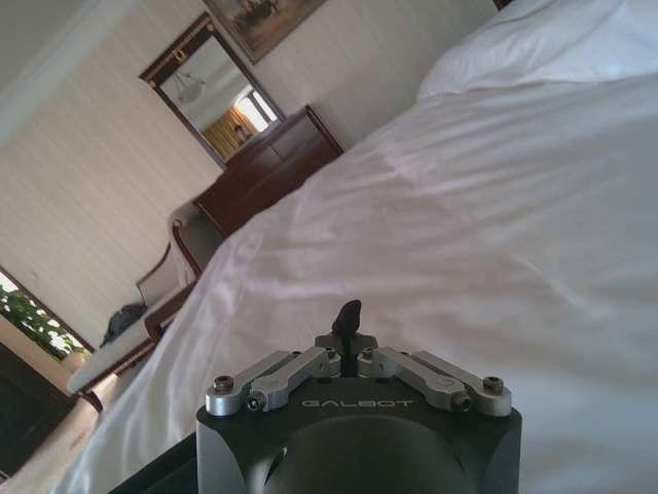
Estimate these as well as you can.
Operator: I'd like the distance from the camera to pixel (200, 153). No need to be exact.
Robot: Depth: 346 centimetres.
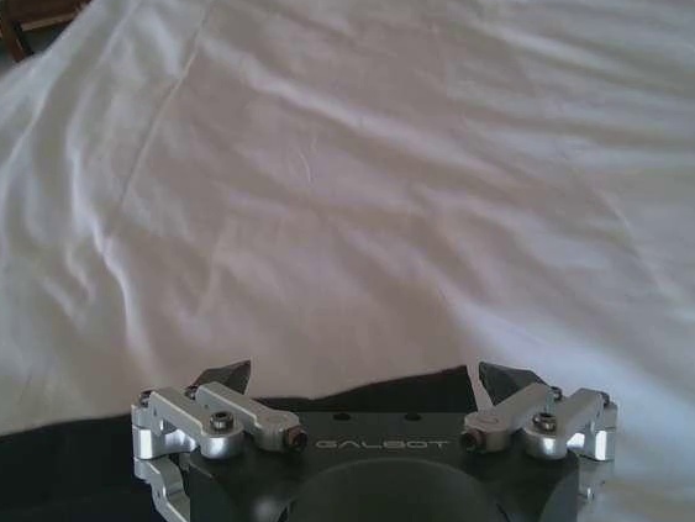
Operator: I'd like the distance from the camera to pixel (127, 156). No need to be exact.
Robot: Depth: 49 centimetres.
